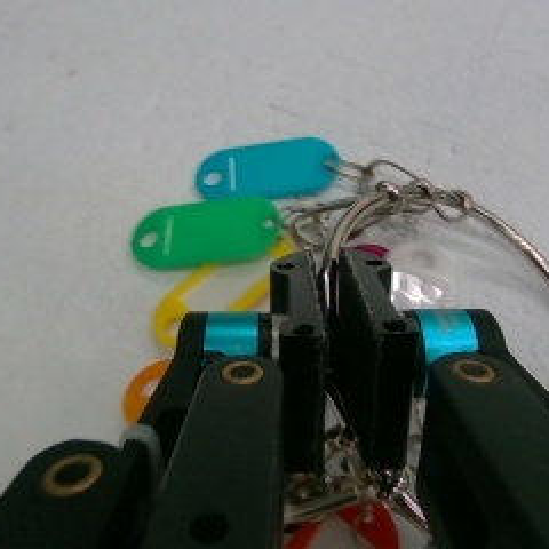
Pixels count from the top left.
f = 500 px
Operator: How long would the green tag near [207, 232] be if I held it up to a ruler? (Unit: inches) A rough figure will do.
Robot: 2 in
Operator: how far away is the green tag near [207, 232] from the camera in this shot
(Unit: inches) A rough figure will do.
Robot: 6 in
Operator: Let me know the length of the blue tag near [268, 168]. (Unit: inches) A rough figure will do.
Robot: 2 in
